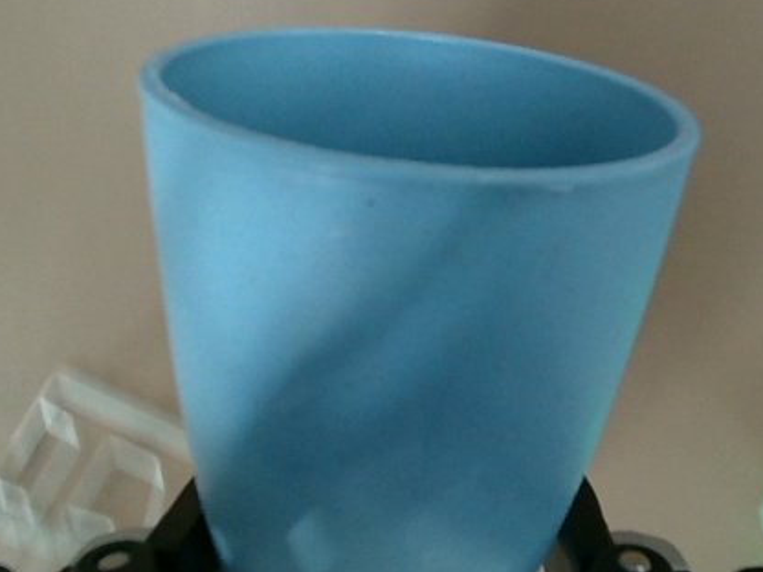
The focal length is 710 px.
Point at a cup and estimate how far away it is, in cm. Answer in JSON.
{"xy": [415, 224], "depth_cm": 7.5}
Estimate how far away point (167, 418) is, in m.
0.507
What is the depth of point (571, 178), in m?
0.076
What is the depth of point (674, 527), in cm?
59.0
